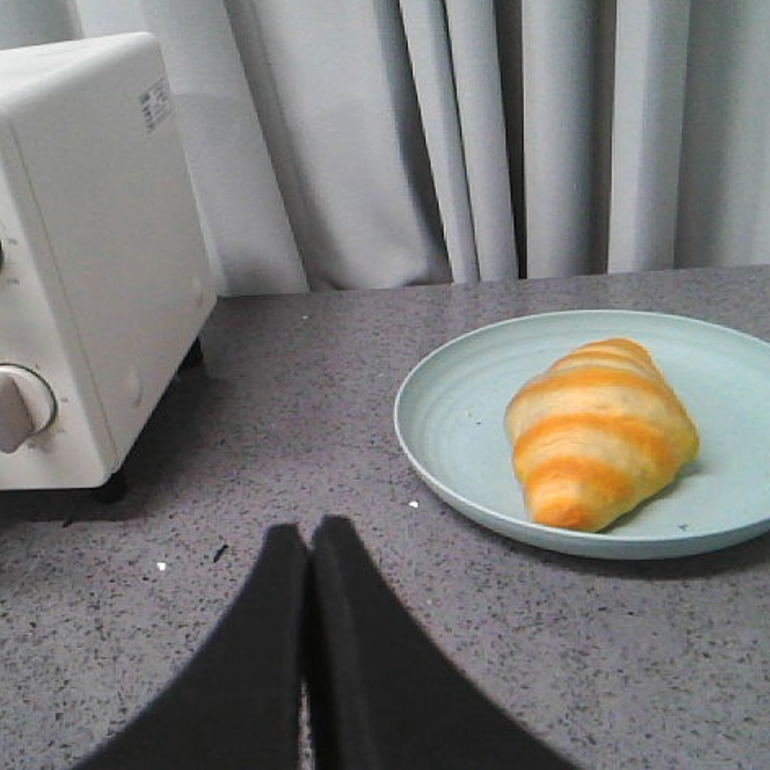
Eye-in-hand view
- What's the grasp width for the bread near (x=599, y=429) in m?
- 0.078 metres
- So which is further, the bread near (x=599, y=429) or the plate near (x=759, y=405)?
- the plate
